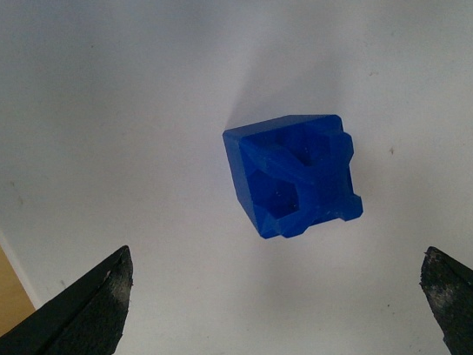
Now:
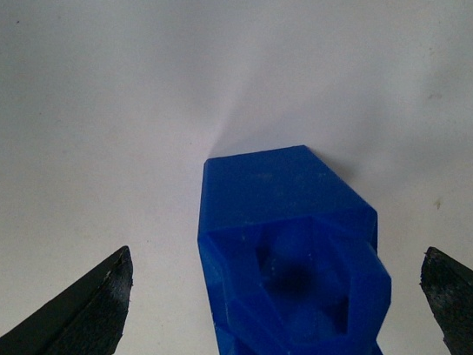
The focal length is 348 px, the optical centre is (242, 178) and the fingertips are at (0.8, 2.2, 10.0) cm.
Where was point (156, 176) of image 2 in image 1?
[188, 146]
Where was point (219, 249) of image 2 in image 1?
[252, 143]
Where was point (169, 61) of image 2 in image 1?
[193, 63]
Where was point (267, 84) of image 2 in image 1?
[261, 74]
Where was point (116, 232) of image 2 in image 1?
[161, 193]
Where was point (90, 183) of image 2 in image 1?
[141, 155]
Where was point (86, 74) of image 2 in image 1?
[136, 76]
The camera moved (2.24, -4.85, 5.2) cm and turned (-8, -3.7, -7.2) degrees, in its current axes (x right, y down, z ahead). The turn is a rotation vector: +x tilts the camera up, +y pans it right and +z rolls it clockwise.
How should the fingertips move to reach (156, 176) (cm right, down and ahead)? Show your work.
Match in image 1: (188, 146)
Lens distortion: small
With the camera's turn undone = (188, 146) rotated by (8, 3.7, 7.2) degrees = (217, 91)
Parallax in y = 91 − 176 = -85 px
Pixels from centre = 91 − 178 = -87 px
Depth = (focal length × move down − pixels from centre × move ahead) ÷ parallax = (348 × (-4.85) − (-87) × 5.2) ÷ (-85) = (-1687.8 − (-452.4)) ÷ (-85) = -1235.4 ÷ (-85) = 14.5 cm
Right of the camera = (x − centre x) × depth ÷ focal length = (156 − 242) × 14.5 ÷ 348 = -3.6 cm
Down from the camera = (y − centre y) × depth ÷ focal length = (176 − 178) × 14.5 ÷ 348 = -0.1 cm
From the fingertips = (right, down, depth) − fingertips = (-3.6, -0.1, 14.5) − (0.8, 2.2, 10.0) = (-4.4, -2.3, 4.5) cm
Would the fingertips close on that exact spot? no
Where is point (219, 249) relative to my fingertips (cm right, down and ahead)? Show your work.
Match in image 1: (252, 143)
Lens distortion: small
With the camera's turn undone = (252, 143) rotated by (8, 3.7, 7.2) degrees = (283, 96)
Parallax in y = 96 − 249 = -153 px
Pixels from centre = 96 − 178 = -82 px
Depth = (focal length × move down − pixels from centre × move ahead) ÷ parallax = (348 × (-4.85) − (-82) × 5.2) ÷ (-153) = (-1687.8 − (-426.4)) ÷ (-153) = -1261.4 ÷ (-153) = 8.2 cm
Right of the camera = (x − centre x) × depth ÷ focal length = (219 − 242) × 8.2 ÷ 348 = -0.5 cm
Down from the camera = (y − centre y) × depth ÷ focal length = (249 − 178) × 8.2 ÷ 348 = 1.7 cm
From the fingertips = (right, down, depth) − fingertips = (-0.5, 1.7, 8.2) − (0.8, 2.2, 10.0) = (-1.3, -0.5, -1.8) cm
Would the fingertips close on that exact spot? maybe
